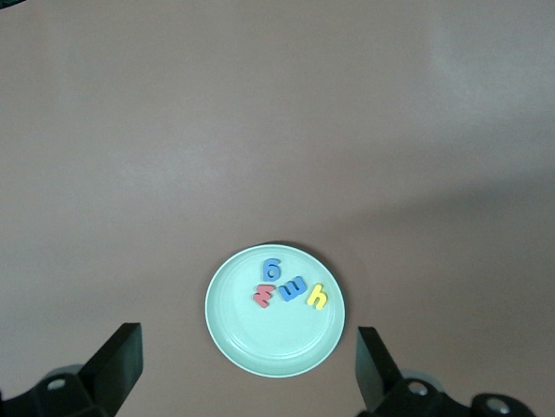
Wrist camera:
Pixel (299, 62) has a depth from the camera of 49.6 cm.
Seen from the camera, of pixel (29, 408) and pixel (423, 59) the further one is pixel (423, 59).
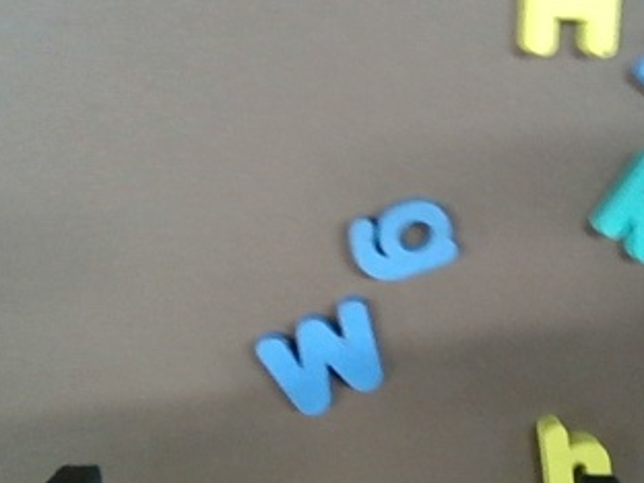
Pixel (335, 46) has a depth from the camera of 25.4 cm.
